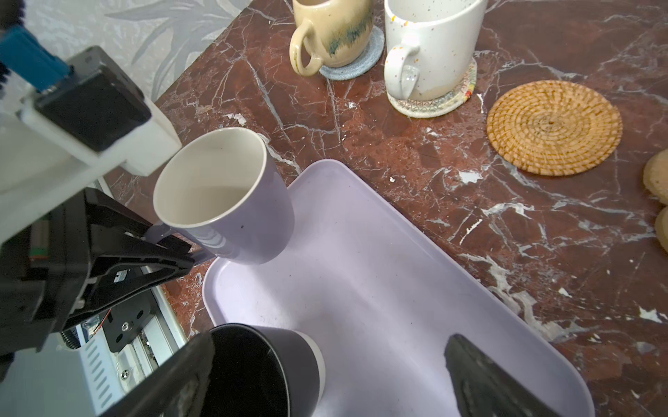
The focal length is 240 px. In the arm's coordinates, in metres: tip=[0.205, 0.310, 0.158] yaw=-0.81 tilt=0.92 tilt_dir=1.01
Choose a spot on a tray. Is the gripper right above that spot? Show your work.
Tray: pixel (379, 253)
Spot straight below the gripper: (370, 330)
Error right in the image ≈ 0.015 m
Error up in the image ≈ 0.068 m
Image right, in the arm's axes = (cos(yaw), sin(yaw)) = (cos(-0.81), sin(-0.81)) = (0.689, -0.724)
Image up, in the arm's axes = (-sin(yaw), cos(yaw)) = (0.724, 0.689)
Move = error right * image right + error up * image up = 0.015 * (0.689, -0.724) + 0.068 * (0.724, 0.689) = (0.060, 0.036) m
Target = tip + move = (0.205, 0.310) + (0.060, 0.036) = (0.265, 0.346) m
Length of the move = sqrt(0.060^2 + 0.036^2) = 0.070 m
Lined up (within 0.02 m)? 0.070 >= 0.02, so no
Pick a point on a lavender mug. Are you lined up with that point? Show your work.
Lavender mug: pixel (246, 217)
Spot straight below the gripper: (370, 330)
Error right in the image ≈ -0.065 m
Error up in the image ≈ 0.071 m
Image right, in the arm's axes = (cos(yaw), sin(yaw)) = (cos(-0.81), sin(-0.81)) = (0.689, -0.724)
Image up, in the arm's axes = (-sin(yaw), cos(yaw)) = (0.724, 0.689)
Move = error right * image right + error up * image up = -0.065 * (0.689, -0.724) + 0.071 * (0.724, 0.689) = (0.007, 0.096) m
Target = tip + move = (0.205, 0.310) + (0.007, 0.096) = (0.212, 0.406) m
Length of the move = sqrt(0.007^2 + 0.096^2) = 0.096 m
Lined up (within 0.02 m)? 0.096 >= 0.02, so no
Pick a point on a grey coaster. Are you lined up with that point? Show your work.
Grey coaster: pixel (356, 65)
Spot straight below the gripper: (370, 330)
Error right in the image ≈ 0.008 m, ignoring height (the point only appears left of the landing spot because of the viewpoint)
Error up in the image ≈ 0.323 m
Image right, in the arm's axes = (cos(yaw), sin(yaw)) = (cos(-0.81), sin(-0.81)) = (0.689, -0.724)
Image up, in the arm's axes = (-sin(yaw), cos(yaw)) = (0.724, 0.689)
Move = error right * image right + error up * image up = 0.008 * (0.689, -0.724) + 0.323 * (0.724, 0.689) = (0.239, 0.217) m
Target = tip + move = (0.205, 0.310) + (0.239, 0.217) = (0.444, 0.527) m
Length of the move = sqrt(0.239^2 + 0.217^2) = 0.323 m
Lined up (within 0.02 m)? 0.323 >= 0.02, so no
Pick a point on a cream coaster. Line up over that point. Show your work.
Cream coaster: pixel (451, 103)
Spot straight below the gripper: (370, 330)
Error right in the image ≈ 0.115 m
Error up in the image ≈ 0.225 m
Image right, in the arm's axes = (cos(yaw), sin(yaw)) = (cos(-0.81), sin(-0.81)) = (0.689, -0.724)
Image up, in the arm's axes = (-sin(yaw), cos(yaw)) = (0.724, 0.689)
Move = error right * image right + error up * image up = 0.115 * (0.689, -0.724) + 0.225 * (0.724, 0.689) = (0.242, 0.072) m
Target = tip + move = (0.205, 0.310) + (0.242, 0.072) = (0.447, 0.382) m
Length of the move = sqrt(0.242^2 + 0.072^2) = 0.252 m
Already lined up (within 0.02 m)? 0.252 >= 0.02, so no
